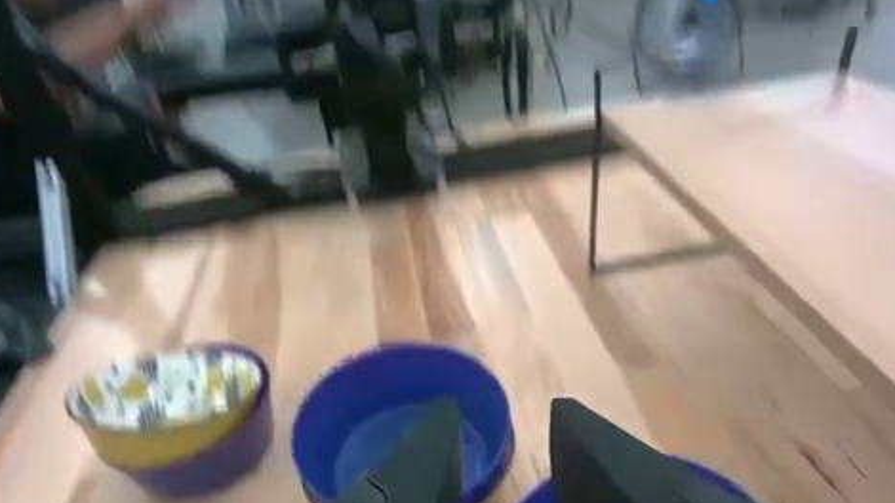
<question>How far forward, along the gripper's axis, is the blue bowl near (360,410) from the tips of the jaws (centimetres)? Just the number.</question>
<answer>24.4</answer>
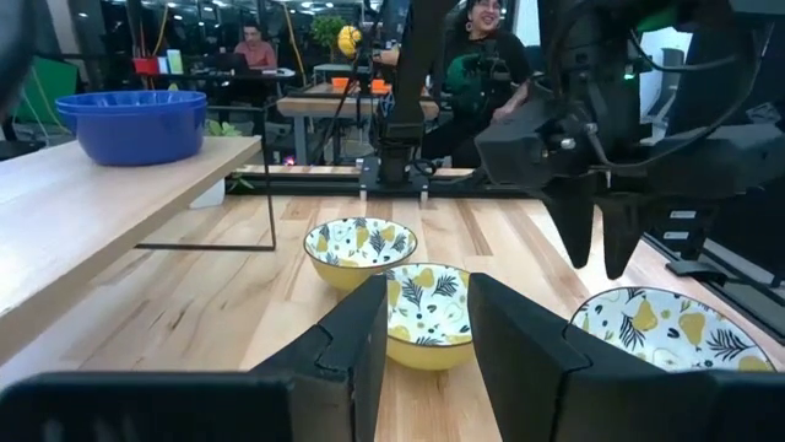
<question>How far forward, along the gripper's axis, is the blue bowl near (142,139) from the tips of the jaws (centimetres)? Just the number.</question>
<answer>24.2</answer>
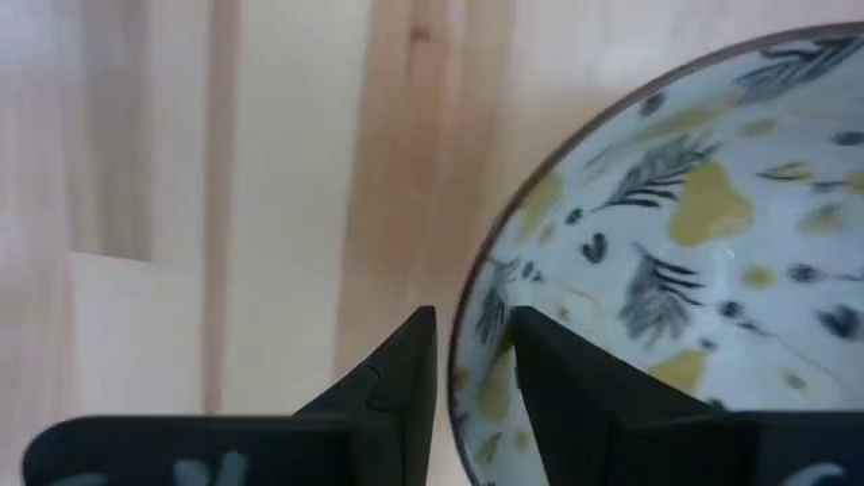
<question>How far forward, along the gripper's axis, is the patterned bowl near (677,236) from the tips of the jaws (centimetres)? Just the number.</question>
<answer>2.3</answer>
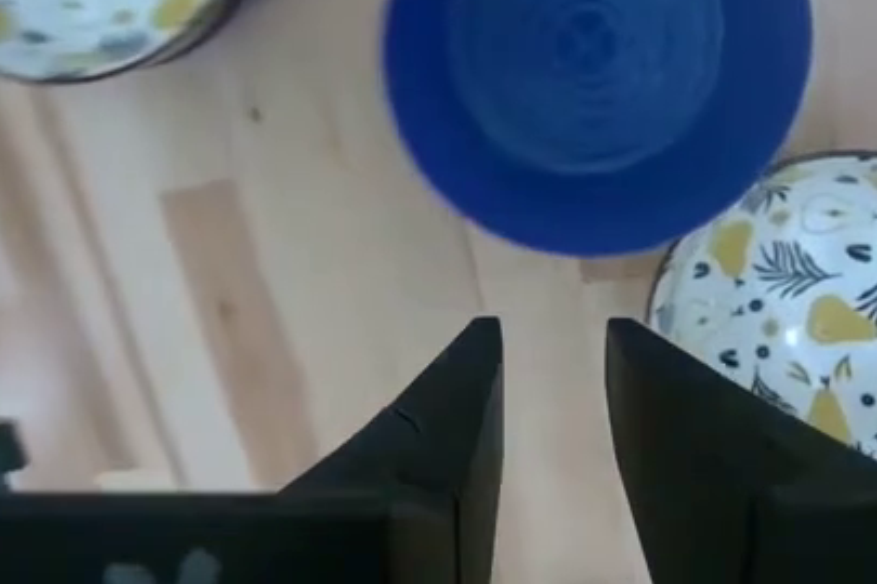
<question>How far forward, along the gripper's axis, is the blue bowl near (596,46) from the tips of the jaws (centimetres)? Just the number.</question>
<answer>14.5</answer>
